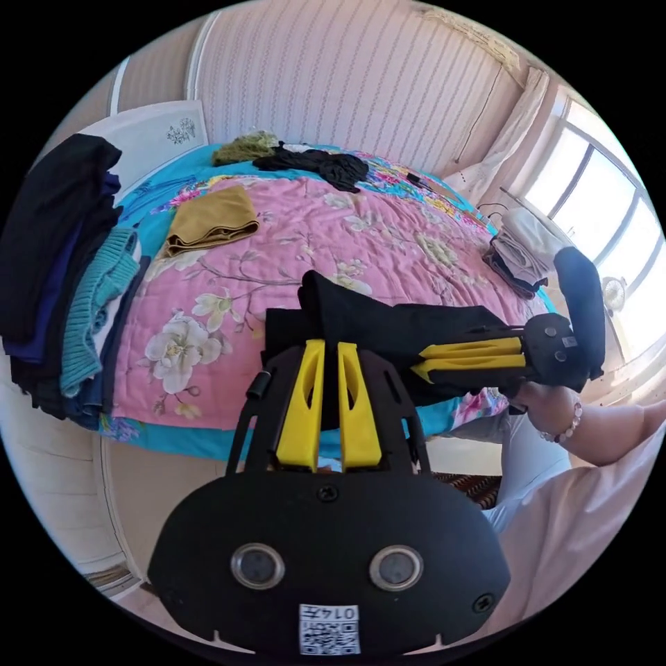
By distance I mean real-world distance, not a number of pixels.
distance point (368,433) to point (268,331): 26.4 cm.
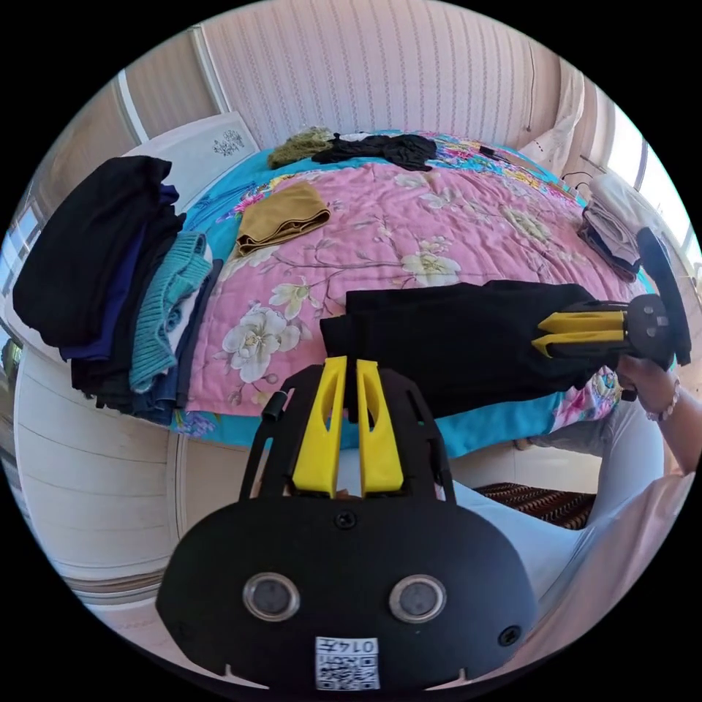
distance point (225,456) to point (411,253): 117.6 cm.
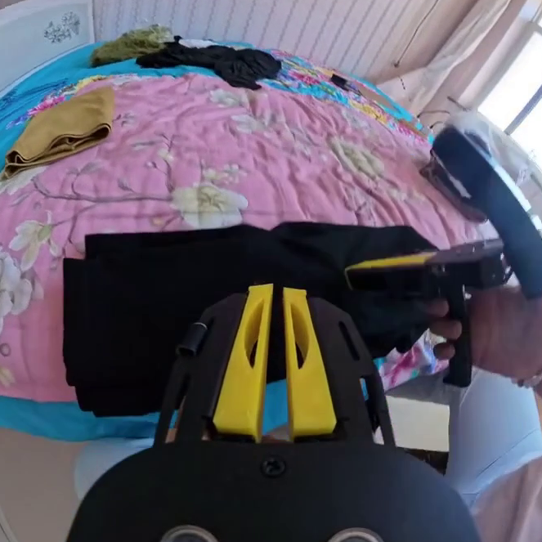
distance point (317,154) to point (231,244): 37.8 cm.
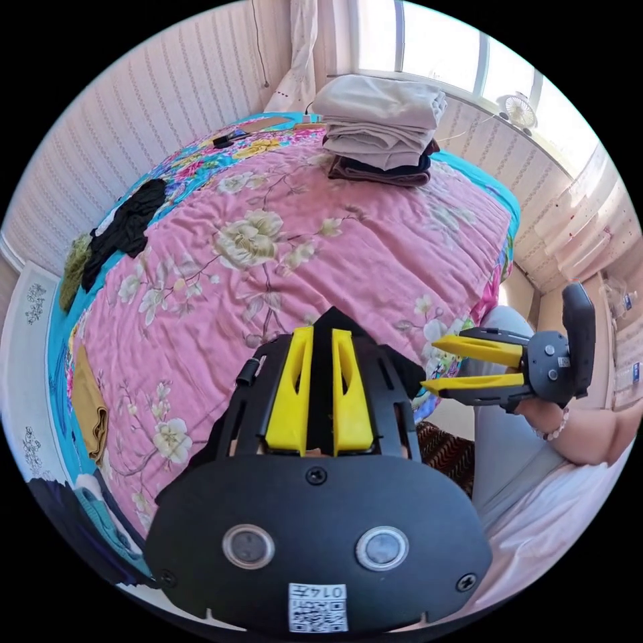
distance point (197,394) to point (175,357): 9.6 cm.
